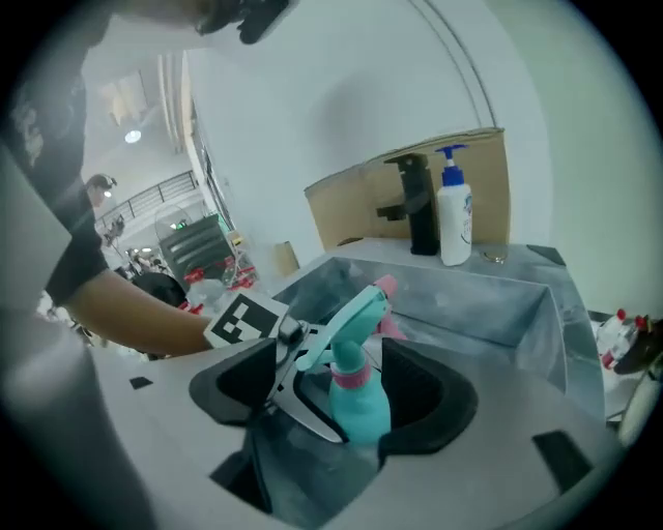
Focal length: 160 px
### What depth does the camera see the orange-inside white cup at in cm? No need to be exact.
No orange-inside white cup in this image.

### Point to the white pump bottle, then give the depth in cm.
(454,217), 17 centimetres

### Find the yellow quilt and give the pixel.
No yellow quilt in view.

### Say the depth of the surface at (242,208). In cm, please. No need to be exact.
132 centimetres.

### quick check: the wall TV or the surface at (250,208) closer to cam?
Wall TV not found.

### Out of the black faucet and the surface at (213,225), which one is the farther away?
The surface at (213,225).

